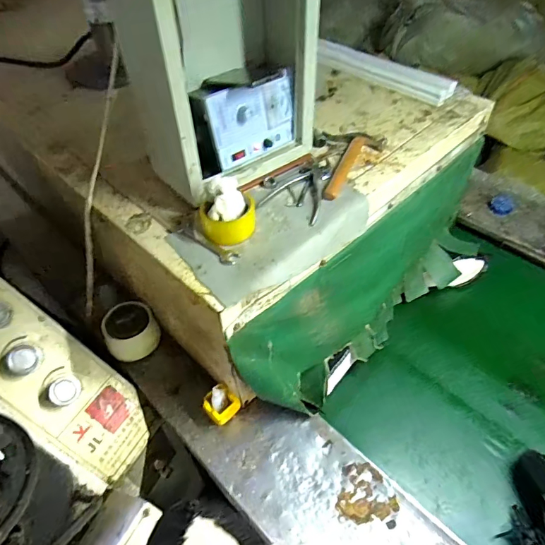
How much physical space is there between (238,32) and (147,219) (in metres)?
0.40

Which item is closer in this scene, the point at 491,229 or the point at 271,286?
the point at 271,286

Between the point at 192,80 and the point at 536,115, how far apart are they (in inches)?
75.73

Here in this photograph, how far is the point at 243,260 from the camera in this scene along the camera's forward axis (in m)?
0.69

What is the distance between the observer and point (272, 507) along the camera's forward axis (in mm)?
753

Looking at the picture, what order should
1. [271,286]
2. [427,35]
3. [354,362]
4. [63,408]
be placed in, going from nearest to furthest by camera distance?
[271,286]
[63,408]
[354,362]
[427,35]

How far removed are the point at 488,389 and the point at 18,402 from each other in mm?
997

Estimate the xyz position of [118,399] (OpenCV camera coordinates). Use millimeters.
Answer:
(-339, 278, 904)

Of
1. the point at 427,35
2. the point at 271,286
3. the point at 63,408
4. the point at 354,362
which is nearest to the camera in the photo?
the point at 271,286

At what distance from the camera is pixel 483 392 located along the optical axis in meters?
0.94

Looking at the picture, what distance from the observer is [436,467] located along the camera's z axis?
2.739ft

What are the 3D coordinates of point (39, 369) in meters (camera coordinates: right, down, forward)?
(-0.477, 0.199, 0.842)

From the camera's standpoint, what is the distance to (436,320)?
115.7cm

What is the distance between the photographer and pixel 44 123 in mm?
1022

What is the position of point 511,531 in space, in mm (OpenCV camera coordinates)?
(432, 469, 744)

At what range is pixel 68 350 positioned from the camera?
89.2cm

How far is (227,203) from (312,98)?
28.7cm

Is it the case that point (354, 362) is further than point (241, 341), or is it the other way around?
point (354, 362)

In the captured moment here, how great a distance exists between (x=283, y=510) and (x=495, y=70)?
92.55 inches

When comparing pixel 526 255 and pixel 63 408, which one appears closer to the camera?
pixel 63 408

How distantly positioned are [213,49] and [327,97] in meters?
0.38

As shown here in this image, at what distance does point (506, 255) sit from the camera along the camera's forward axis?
120.6cm

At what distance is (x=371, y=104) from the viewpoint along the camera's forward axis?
1.02 metres
